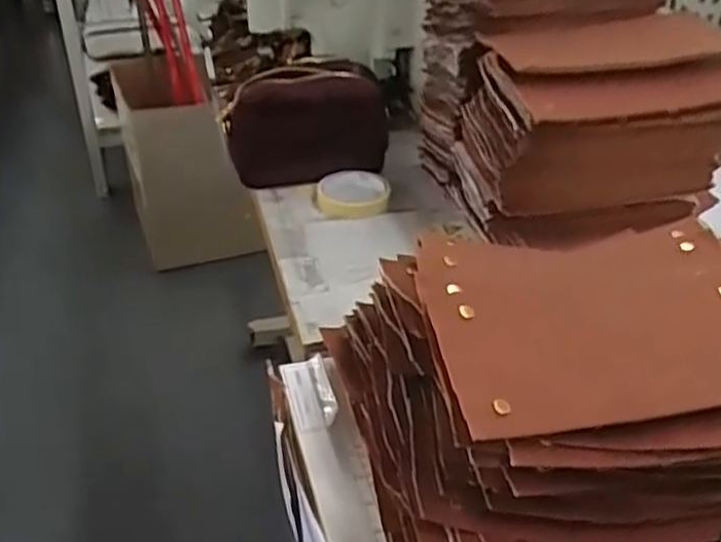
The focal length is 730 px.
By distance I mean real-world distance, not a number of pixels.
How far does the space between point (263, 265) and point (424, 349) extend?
1.275m

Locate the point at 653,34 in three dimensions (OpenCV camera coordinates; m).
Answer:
(0.330, -0.266, 0.826)

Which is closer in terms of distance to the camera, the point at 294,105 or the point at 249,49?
the point at 294,105

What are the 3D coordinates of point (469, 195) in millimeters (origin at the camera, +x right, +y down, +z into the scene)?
(117, -81, 787)

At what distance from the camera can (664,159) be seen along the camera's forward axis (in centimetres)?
72.6

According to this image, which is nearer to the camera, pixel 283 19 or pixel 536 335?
pixel 536 335

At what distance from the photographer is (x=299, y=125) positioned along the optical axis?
855mm

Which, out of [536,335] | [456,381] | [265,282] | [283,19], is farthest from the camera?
[265,282]

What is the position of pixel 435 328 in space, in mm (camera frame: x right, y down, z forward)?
(49, 38, 476)

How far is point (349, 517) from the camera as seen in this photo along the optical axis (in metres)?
0.528

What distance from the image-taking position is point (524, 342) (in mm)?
471

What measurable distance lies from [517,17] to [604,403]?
0.455 m

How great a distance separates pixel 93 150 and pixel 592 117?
1.636 m

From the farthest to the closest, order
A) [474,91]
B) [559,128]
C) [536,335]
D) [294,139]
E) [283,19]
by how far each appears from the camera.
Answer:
1. [283,19]
2. [294,139]
3. [474,91]
4. [559,128]
5. [536,335]

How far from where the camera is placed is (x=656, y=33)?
0.827 m

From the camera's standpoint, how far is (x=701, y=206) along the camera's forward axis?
0.817 metres

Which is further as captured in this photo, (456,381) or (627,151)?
(627,151)

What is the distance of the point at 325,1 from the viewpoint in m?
0.970

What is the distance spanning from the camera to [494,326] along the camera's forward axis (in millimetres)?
477

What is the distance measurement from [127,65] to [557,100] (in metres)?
1.385

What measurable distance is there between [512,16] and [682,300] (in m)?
0.374

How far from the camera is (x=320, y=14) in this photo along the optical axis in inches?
38.63

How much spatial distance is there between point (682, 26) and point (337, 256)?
0.466 metres
